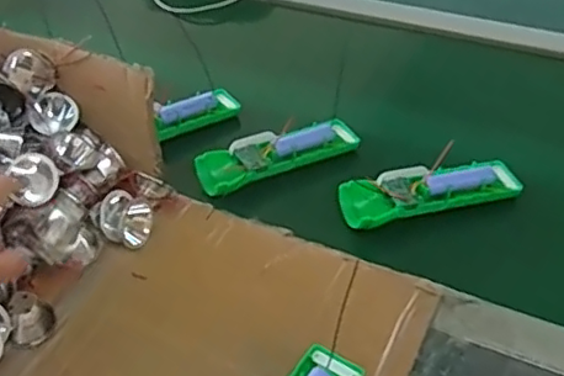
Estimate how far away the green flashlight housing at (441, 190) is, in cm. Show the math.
Endpoints: (340, 210), (511, 171)
Real span ≈ 16.0 cm
Span in pixels = √((511 - 340)² + (210 - 171)²) = 175 px
Focal length ≈ 710 px
Depth = focal length · real span / span in pixels = 710 · 16.0 / 175 = 64.9 cm
